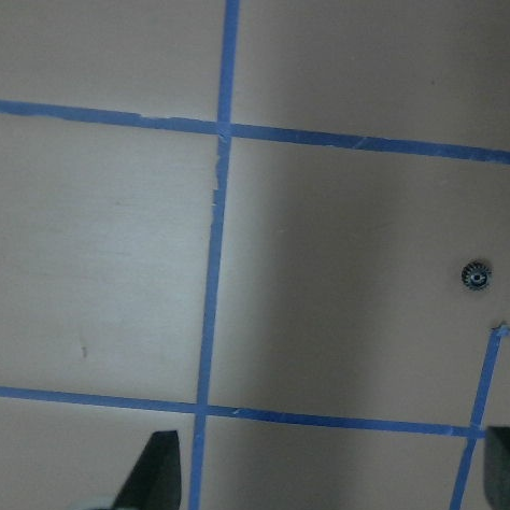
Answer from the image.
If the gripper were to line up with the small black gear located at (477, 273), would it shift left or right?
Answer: right
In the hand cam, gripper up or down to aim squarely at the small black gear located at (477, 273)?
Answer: up
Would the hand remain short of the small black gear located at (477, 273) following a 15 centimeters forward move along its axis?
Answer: yes
